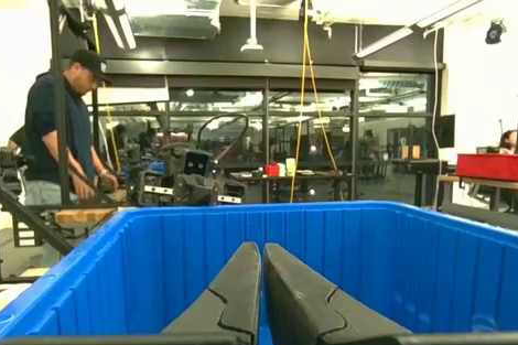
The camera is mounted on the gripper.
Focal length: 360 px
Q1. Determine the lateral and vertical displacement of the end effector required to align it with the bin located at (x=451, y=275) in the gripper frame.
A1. The gripper should go 24.8 cm right and 18.2 cm down.

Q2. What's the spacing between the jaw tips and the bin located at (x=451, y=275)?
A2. Around 41.1 cm, I'd say.

